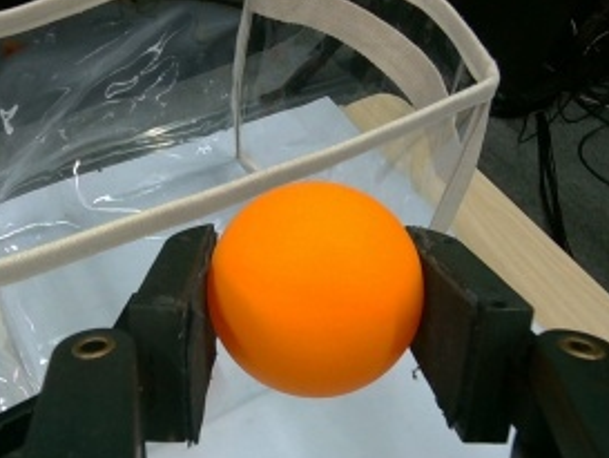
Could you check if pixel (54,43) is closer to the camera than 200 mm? No
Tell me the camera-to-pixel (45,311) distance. 332 mm
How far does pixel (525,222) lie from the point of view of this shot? 477 mm
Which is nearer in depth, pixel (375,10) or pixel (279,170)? Pixel (279,170)
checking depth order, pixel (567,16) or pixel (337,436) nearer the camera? Pixel (337,436)
